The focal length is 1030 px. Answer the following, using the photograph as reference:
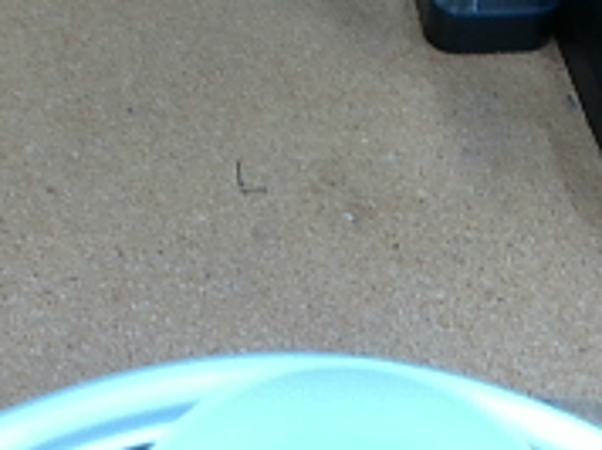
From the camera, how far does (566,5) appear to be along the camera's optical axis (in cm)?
58.4

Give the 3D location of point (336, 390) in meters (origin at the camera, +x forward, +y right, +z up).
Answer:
(0.177, 0.006, -0.028)

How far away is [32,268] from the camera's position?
49.7 cm

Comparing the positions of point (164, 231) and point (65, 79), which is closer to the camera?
point (164, 231)

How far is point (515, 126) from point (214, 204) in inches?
6.81

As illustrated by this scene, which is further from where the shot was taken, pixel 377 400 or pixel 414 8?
pixel 414 8

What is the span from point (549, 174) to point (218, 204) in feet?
0.576

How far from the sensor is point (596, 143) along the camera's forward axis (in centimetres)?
55.7

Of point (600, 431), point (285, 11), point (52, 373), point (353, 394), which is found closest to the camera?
point (353, 394)

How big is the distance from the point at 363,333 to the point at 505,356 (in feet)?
0.215

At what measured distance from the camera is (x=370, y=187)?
53.5 cm

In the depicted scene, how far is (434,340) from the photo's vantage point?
47.9 cm

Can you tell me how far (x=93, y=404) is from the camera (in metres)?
0.247

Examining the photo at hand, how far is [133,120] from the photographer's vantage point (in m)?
0.559

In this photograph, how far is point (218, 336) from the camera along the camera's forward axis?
476 millimetres

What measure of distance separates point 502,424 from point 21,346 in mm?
342

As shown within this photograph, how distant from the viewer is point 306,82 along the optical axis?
0.581 m

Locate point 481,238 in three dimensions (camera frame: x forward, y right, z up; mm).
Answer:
(516, 91, -7)

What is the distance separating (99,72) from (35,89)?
0.118 ft

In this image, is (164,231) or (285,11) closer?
(164,231)

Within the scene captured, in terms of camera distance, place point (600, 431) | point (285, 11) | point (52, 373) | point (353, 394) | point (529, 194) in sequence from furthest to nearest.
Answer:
point (285, 11), point (529, 194), point (52, 373), point (600, 431), point (353, 394)

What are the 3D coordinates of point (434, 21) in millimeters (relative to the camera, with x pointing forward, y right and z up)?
(593, 78, 118)

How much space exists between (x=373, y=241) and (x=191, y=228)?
0.297ft
